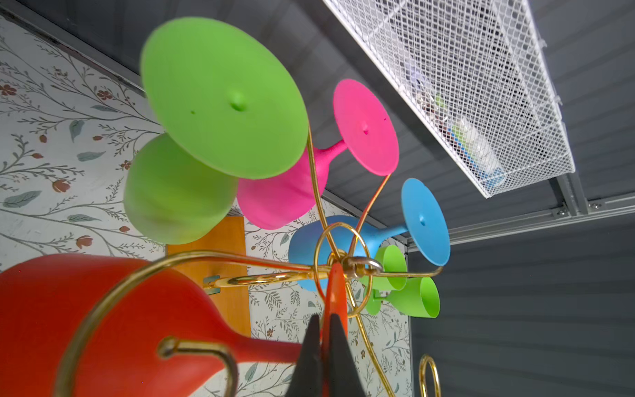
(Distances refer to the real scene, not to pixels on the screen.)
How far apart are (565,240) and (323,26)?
73.8 cm

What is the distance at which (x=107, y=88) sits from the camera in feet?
1.21

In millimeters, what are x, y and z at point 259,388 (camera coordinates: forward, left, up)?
(395, 96, -296)

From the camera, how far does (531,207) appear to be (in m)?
0.60

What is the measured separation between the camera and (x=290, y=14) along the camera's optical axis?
310mm

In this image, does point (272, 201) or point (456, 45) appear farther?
point (456, 45)

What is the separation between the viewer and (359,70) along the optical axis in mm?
360

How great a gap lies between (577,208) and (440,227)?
1.940ft

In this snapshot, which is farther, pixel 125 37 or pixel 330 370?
pixel 125 37

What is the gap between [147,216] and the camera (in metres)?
0.17

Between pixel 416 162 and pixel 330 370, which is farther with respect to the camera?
pixel 416 162

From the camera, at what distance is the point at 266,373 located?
408 millimetres

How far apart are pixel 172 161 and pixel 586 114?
580mm

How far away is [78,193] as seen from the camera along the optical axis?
0.32 m

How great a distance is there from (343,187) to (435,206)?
15.93 inches

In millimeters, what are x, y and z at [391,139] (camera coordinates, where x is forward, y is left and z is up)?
(197, -63, 48)

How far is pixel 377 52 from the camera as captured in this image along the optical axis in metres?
0.21
